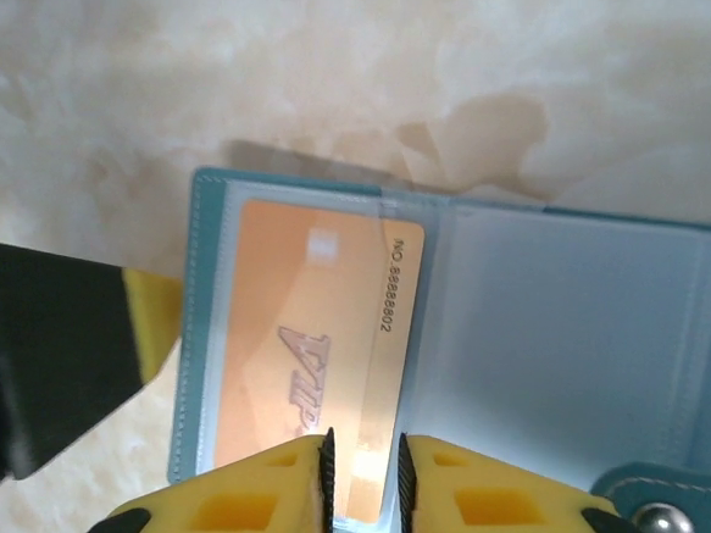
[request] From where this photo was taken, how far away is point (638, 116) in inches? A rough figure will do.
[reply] 4 inches
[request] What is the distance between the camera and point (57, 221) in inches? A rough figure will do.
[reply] 8 inches
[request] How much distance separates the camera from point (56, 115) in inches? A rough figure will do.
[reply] 8 inches
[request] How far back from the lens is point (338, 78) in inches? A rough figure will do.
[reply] 6 inches
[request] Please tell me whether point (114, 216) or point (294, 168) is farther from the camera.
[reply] point (114, 216)
